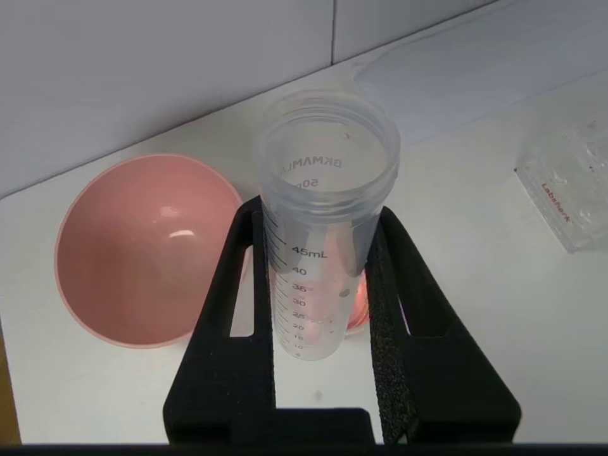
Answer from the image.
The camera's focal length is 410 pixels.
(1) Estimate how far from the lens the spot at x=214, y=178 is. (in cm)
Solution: 31.5 cm, roughly.
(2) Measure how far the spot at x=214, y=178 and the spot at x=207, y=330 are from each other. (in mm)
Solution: They're about 248 mm apart.
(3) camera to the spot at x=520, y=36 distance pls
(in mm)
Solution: 424 mm or so.
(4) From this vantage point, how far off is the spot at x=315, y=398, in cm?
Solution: 33.7 cm or so.
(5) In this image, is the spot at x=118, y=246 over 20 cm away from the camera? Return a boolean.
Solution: True
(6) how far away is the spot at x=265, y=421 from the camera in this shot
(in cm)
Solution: 6.4 cm, roughly.
